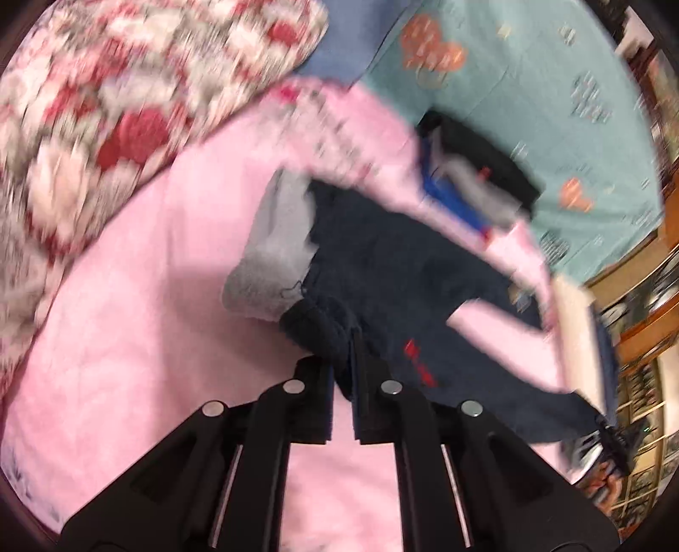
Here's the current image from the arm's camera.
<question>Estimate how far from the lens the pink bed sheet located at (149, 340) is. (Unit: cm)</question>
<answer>Somewhere near 15.1 cm.</answer>
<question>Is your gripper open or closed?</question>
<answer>Your gripper is nearly closed, with only a small gap between its fingers.</answer>
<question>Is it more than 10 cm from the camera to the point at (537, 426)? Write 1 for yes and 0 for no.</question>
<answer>1</answer>
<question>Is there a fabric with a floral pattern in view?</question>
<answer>Yes, there is a floral fabric in view.</answer>
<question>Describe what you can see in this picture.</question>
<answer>Your black gripper is at a dark navy and grey garment spread on a pink sheet, with a floral fabric on the left, a small folded stack of clothes behind the garment, and a teal patterned fabric at the upper right.</answer>
